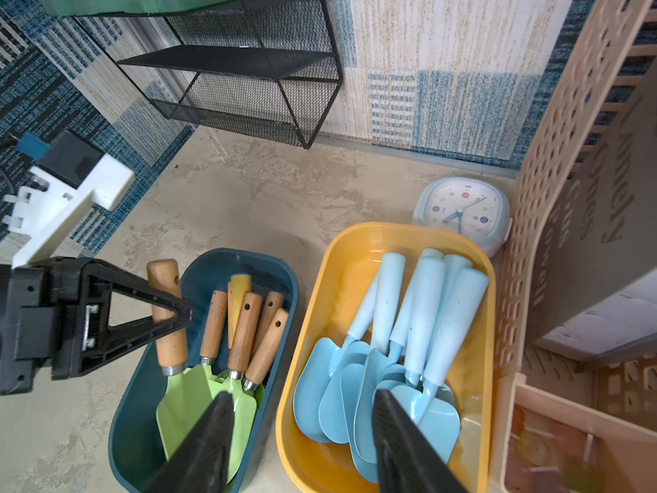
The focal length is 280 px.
1. Interpolating halfway from the blue shovels located at (x=427, y=315) toward the green shovel located at (x=169, y=346), is the new point to the left or right of where you started?
left
2. Would the blue bin located at (x=140, y=407) sit on the right once the photo is rotated through 180 degrees?
yes
3. To move the view from the green shovel located at (x=169, y=346) over to the blue shovels located at (x=427, y=315), should the frame pan left or right?
right
